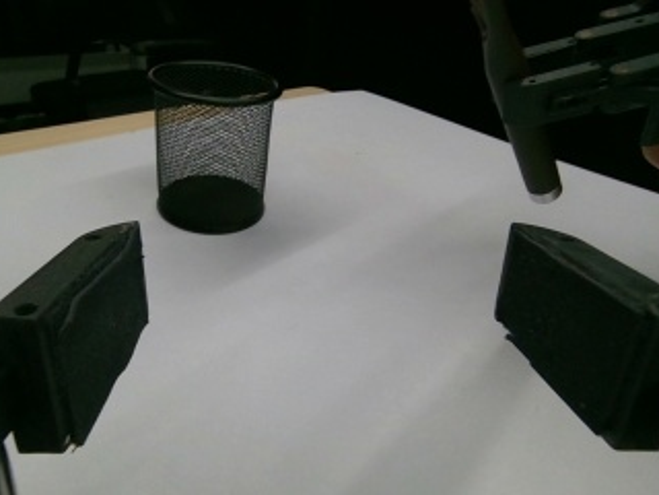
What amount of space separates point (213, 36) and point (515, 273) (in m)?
1.440

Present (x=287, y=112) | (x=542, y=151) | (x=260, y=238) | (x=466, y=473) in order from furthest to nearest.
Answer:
(x=287, y=112) → (x=260, y=238) → (x=542, y=151) → (x=466, y=473)

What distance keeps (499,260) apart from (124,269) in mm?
324

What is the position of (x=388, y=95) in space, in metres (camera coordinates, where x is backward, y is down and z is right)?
(-1.430, -0.479, 0.182)

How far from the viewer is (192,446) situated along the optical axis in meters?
0.187

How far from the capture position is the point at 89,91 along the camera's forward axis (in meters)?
1.114

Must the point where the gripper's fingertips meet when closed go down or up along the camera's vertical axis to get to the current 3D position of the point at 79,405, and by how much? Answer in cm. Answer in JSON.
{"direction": "down", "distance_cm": 2.2}

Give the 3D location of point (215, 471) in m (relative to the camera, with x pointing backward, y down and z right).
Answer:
(-0.180, 0.092, -0.047)

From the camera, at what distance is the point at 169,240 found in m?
0.303

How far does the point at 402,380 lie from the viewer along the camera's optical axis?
0.239m

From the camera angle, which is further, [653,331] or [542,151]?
[542,151]

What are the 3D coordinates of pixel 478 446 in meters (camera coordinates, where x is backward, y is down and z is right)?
(-0.214, 0.093, 0.069)

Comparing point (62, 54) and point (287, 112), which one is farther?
point (62, 54)

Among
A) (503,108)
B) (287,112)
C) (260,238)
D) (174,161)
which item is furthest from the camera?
(287,112)

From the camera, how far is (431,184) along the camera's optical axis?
454 millimetres

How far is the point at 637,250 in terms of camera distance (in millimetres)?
409

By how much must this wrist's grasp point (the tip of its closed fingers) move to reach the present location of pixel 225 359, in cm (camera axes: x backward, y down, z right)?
(-11.6, 5.6, -5.5)

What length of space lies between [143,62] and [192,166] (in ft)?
5.098

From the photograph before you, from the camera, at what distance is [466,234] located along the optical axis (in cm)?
38.2

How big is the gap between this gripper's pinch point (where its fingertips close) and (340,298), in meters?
0.176

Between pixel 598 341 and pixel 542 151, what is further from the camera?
pixel 542 151

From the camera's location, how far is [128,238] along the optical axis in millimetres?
80

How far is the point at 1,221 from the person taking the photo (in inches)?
11.28

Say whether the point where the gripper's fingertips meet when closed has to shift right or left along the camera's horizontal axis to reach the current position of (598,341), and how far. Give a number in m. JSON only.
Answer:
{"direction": "right", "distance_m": 0.048}

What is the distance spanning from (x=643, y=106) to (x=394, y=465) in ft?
0.650

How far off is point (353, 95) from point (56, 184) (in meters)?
0.457

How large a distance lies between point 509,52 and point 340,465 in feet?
0.660
